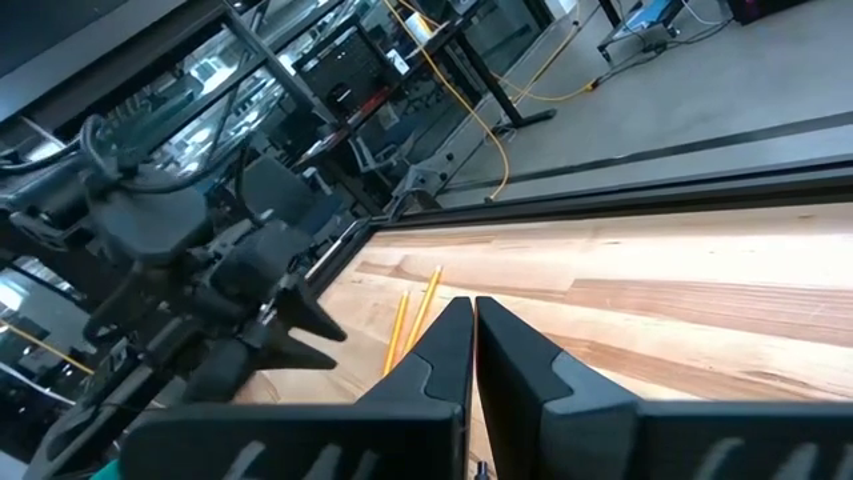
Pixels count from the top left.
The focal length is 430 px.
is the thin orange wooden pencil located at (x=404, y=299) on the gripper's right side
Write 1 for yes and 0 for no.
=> 0
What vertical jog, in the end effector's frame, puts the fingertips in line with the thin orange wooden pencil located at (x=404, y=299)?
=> 7.6 inches down
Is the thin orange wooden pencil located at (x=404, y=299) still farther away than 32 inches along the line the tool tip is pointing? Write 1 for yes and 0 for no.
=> 0
